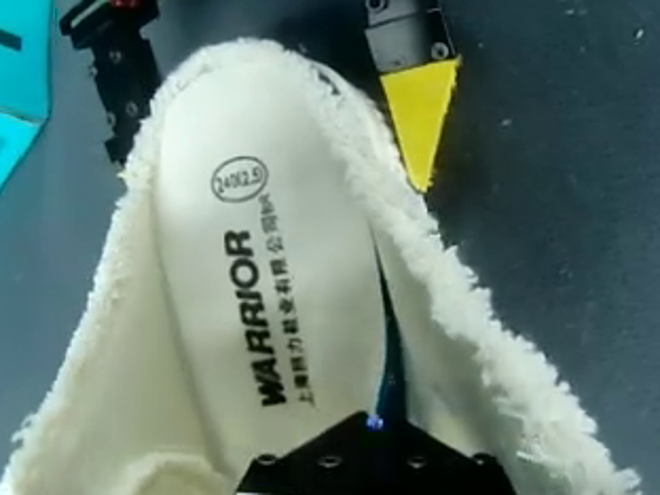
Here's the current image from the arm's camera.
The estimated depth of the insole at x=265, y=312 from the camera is 0.114 metres.
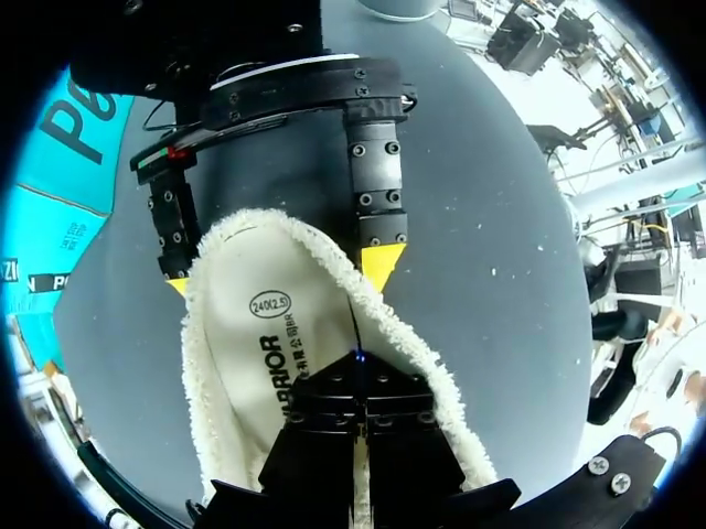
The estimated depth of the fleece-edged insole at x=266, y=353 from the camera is 0.094 metres.
